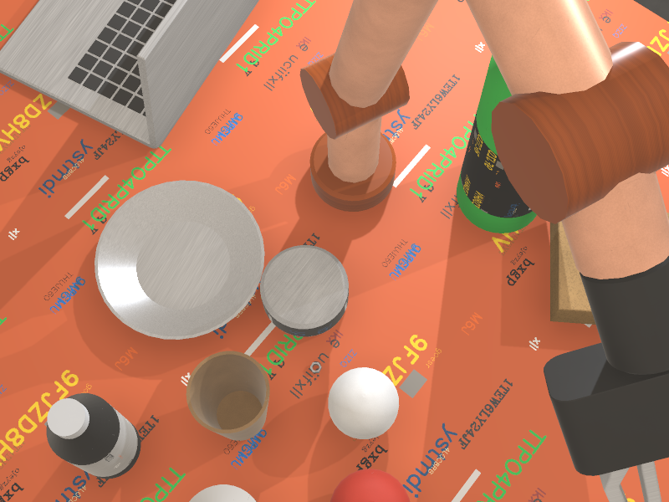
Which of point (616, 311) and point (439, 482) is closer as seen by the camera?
point (616, 311)

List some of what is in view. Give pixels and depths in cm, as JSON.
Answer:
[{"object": "ball", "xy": [363, 403], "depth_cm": 82.0}, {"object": "plate", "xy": [179, 259], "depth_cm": 93.4}]

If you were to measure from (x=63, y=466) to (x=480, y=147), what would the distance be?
481 mm

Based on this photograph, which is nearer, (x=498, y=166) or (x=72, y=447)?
(x=72, y=447)

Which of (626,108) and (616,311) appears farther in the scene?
(616,311)

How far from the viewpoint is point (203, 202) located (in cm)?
94.4

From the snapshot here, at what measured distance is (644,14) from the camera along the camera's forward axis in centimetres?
103.7

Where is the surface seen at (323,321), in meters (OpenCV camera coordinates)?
(-0.011, 0.067, 0.879)

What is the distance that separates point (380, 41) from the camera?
24.67 inches

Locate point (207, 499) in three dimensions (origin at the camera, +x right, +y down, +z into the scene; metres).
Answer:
(-0.100, 0.196, 0.735)

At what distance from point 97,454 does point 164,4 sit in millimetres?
514

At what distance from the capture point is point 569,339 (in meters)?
0.905

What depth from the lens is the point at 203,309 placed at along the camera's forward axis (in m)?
0.912

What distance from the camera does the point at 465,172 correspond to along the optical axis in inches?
35.28

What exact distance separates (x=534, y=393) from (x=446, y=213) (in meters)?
0.201

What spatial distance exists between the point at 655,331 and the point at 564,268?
1.362 ft

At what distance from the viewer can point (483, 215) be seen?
0.918 meters

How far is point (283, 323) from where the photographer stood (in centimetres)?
88.0
